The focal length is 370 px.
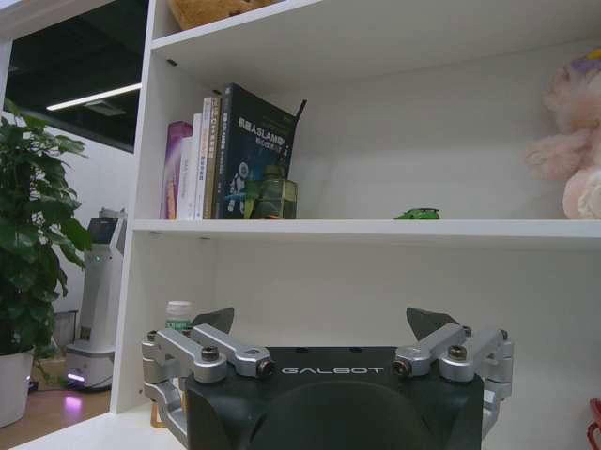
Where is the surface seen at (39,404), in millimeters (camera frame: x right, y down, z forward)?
(-1690, 1152, 2396)

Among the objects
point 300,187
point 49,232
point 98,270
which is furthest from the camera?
point 98,270

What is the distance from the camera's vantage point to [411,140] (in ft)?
2.287

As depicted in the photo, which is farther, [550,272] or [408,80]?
[408,80]

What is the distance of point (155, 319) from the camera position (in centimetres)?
72.0

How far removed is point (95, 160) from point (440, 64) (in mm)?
4170

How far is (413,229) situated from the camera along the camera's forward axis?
0.446m

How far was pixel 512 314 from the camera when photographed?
595mm

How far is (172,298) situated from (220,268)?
14.2cm

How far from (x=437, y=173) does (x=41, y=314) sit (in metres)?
2.354

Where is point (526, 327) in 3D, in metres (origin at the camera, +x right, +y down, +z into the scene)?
(0.362, 0.159, 0.584)

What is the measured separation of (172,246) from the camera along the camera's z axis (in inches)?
29.79

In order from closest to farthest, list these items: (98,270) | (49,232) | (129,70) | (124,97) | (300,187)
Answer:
1. (300,187)
2. (49,232)
3. (98,270)
4. (129,70)
5. (124,97)

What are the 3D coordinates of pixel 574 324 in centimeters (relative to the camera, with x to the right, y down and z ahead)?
(41.9, 14.8, 55.7)

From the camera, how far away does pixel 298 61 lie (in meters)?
0.707

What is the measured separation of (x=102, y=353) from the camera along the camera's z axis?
2635mm

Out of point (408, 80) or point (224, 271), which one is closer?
point (408, 80)

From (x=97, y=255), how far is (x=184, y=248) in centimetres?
236.3

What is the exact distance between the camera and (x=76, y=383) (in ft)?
8.657

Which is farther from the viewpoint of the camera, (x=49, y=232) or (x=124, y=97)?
(x=124, y=97)

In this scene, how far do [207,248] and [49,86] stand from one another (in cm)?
692.4

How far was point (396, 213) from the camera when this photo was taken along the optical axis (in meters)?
0.697

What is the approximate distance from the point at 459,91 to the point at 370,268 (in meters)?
0.363
